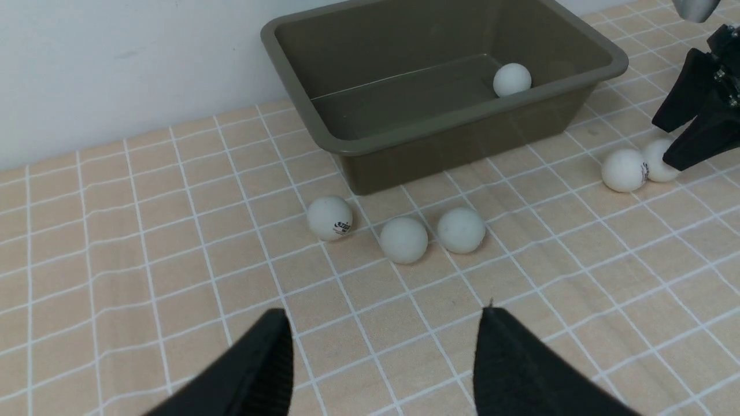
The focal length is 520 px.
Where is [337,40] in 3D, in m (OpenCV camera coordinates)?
(-0.038, -0.191, 0.572)

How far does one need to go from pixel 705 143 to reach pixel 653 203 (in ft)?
0.235

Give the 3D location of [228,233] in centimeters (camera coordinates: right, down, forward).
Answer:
(-13.1, 1.7, 47.4)

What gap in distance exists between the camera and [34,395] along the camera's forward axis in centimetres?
37.6

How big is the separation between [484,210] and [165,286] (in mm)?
289

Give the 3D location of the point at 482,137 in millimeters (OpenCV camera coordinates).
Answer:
(103, -73, 489)

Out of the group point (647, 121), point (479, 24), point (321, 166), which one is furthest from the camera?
point (479, 24)

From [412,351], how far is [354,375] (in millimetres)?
47

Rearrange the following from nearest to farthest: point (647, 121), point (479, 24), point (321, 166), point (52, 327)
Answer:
1. point (52, 327)
2. point (321, 166)
3. point (647, 121)
4. point (479, 24)

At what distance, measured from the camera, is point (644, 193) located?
1.626 ft

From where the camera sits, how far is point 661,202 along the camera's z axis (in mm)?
488

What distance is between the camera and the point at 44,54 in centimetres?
48.3

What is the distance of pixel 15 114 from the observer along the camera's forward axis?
0.511m

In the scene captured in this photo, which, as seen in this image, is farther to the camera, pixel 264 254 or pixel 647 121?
pixel 647 121

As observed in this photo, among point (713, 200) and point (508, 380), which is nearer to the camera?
point (508, 380)

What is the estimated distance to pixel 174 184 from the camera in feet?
1.701

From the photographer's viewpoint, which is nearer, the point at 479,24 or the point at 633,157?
the point at 633,157

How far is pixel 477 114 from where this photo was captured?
43.7 cm

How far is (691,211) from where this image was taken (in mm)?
480

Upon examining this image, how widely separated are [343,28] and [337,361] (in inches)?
14.17

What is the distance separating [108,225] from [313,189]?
18.9cm

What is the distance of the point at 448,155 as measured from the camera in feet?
1.611
